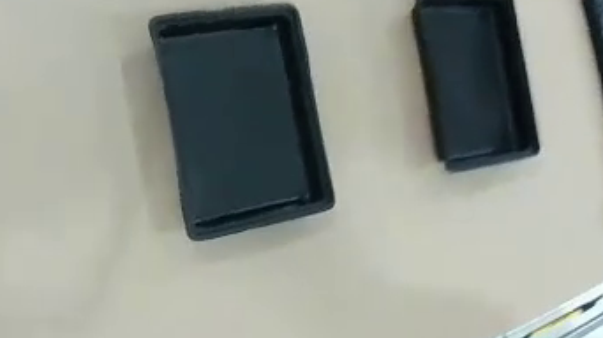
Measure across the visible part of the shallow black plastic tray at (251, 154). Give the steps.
Physical size ≈ 19.0 cm
Opposite edges: (223, 10), (262, 225)
Size in pixels = √((262 − 223)² + (225 − 10)²) = 219 px
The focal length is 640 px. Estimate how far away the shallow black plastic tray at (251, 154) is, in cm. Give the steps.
Depth = focal length × physical size ÷ size in pixels = 640 × 19.0 ÷ 219 = 55.5 cm
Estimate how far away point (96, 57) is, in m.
0.512
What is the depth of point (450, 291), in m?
0.664
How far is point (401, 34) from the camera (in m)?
0.647
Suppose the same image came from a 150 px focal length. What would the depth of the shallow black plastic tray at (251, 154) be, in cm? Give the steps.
Depth = focal length × physical size ÷ size in pixels = 150 × 19.0 ÷ 219 = 13.0 cm
